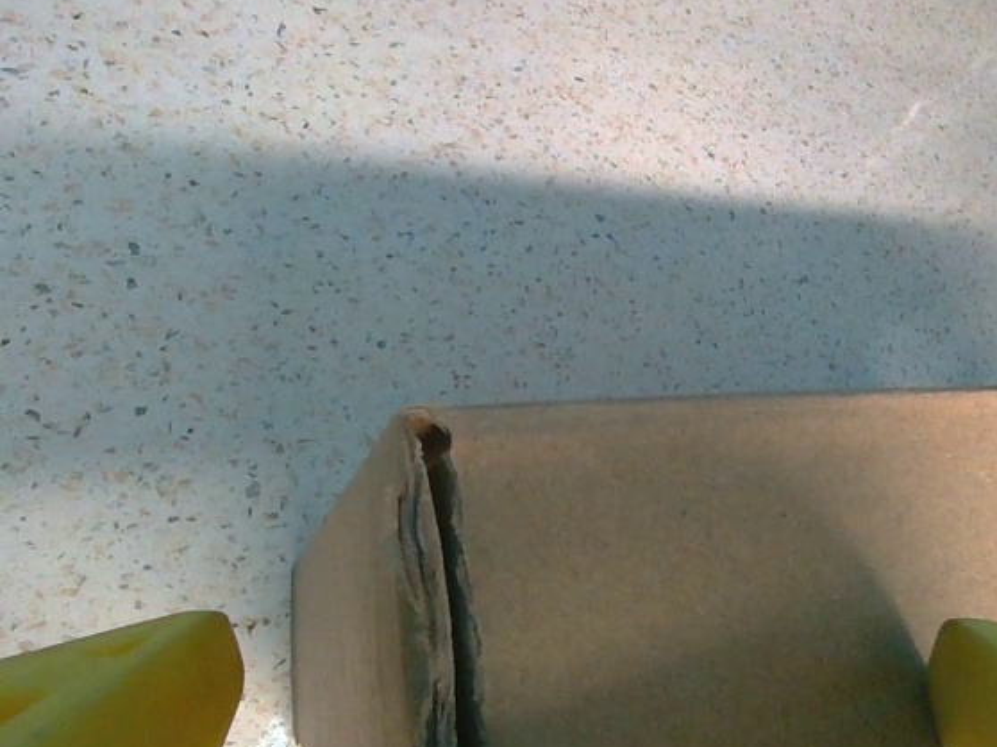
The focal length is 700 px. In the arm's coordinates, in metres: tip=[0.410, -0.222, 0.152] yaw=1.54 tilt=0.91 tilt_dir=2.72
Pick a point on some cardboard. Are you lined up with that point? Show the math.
Cardboard: pixel (661, 613)
Spot straight below the gripper: (581, 654)
Gap right in the picture ≈ 0.003 m
Gap up in the picture ≈ 0.005 m
Picture right, in the arm's axes = (cos(yaw), sin(yaw)) = (cos(1.54), sin(1.54)) = (0.031, 1.000)
Picture up, in the arm's axes = (-sin(yaw), cos(yaw)) = (-1.000, 0.031)
Move = gap right × picture right + gap up × picture up = 0.003 × (0.031, 1.000) + 0.005 × (-1.000, 0.031) = (-0.005, 0.003) m
Target = tip + move = (0.410, -0.222) + (-0.005, 0.003) = (0.405, -0.219) m
Distance to move = √((-0.005)² + 0.003²) = 0.006 m
Lined up (within 0.02 m)? 0.006 < 0.02, so yes
